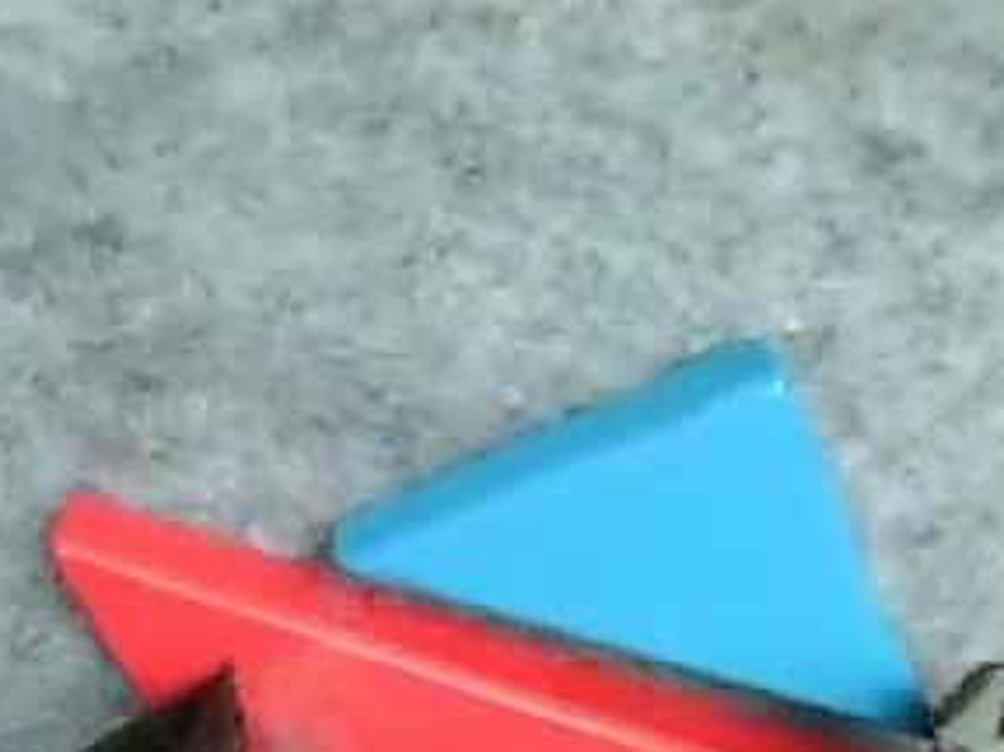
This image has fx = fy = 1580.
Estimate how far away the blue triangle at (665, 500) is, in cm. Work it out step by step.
Physical size ≈ 2.3 cm
Edge pixels: (619, 651), (712, 347)
Size in pixels = √((712 − 619)² + (651 − 347)²) = 318 px
Distance = focal length × physical size / size in pixels = 1580 × 2.3 / 318 = 11.4 cm
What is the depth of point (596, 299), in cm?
11.4
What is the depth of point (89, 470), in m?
0.121
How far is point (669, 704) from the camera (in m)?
0.122
